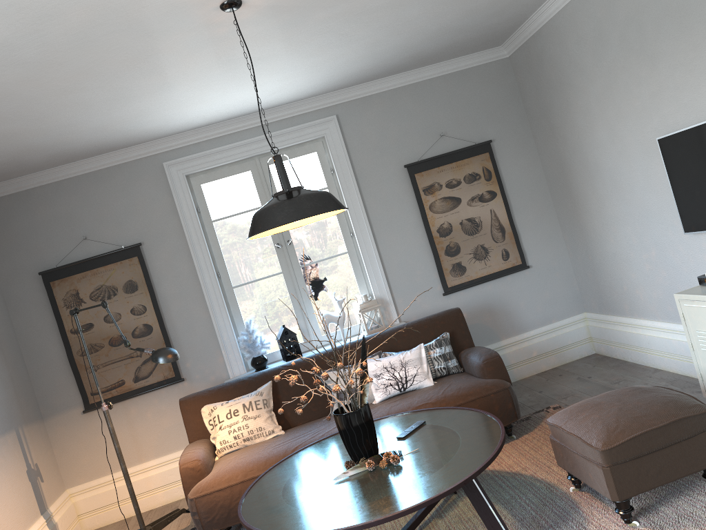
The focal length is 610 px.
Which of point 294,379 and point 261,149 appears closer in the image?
point 294,379

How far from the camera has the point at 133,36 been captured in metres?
2.89

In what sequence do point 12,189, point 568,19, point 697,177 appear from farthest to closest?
1. point 12,189
2. point 568,19
3. point 697,177

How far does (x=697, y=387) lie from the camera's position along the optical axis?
3855mm

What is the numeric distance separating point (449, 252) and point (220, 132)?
6.92 feet

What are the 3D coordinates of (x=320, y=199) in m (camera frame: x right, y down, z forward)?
(-0.15, -0.27, 2.73)

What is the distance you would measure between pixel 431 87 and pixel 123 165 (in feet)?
8.52

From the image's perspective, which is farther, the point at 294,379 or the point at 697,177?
the point at 697,177

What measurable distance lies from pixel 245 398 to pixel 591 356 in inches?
116

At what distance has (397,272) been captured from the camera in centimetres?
508

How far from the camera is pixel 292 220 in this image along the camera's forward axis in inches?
104

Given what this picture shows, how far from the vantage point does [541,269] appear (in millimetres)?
5251

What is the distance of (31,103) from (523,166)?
3.75 m

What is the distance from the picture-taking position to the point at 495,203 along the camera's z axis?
5.16 metres

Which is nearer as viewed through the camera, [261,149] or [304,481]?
[304,481]

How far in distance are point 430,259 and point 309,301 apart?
1.07 meters

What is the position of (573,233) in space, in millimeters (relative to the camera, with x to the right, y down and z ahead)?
(1837, -228, 5083)

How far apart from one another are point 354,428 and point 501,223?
287cm

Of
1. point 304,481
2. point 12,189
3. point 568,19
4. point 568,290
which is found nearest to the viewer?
point 304,481

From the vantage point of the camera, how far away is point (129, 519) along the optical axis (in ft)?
15.3

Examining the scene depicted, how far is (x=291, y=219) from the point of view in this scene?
2.65 meters

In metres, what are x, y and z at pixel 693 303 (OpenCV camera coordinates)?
(1.71, 0.21, 3.06)

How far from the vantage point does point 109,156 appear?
187 inches
